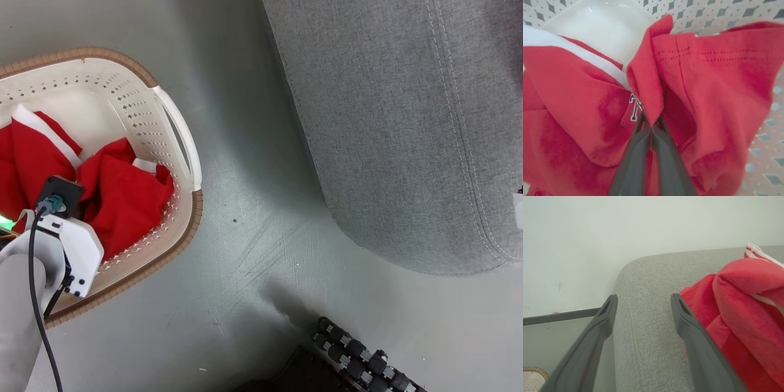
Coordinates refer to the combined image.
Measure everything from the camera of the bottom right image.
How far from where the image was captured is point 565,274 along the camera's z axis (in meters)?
0.428

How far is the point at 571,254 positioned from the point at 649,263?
266 millimetres

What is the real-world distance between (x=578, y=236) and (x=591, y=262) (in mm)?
89

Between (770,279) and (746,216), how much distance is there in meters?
0.534

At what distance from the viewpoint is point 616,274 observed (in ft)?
1.588

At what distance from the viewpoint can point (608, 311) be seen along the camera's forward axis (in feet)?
0.269

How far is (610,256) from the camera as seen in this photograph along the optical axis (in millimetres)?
433

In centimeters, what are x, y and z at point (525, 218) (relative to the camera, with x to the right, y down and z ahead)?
(-32.9, -19.6, 29.6)

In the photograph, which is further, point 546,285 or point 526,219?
point 546,285

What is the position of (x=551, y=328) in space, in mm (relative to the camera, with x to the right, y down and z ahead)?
(-434, 148, 523)

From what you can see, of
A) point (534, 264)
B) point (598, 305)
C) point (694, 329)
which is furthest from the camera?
point (598, 305)

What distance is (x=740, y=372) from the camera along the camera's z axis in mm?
103

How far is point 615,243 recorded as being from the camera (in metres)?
0.408

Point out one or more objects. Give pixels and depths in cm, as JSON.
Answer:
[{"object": "pale wall", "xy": [571, 236], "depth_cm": 35.9}, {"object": "dark baseboard", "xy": [530, 321], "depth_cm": 51.3}]

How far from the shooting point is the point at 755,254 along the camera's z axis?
0.177 meters

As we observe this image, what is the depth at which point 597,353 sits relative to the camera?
0.067m

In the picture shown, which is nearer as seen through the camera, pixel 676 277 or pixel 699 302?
pixel 699 302
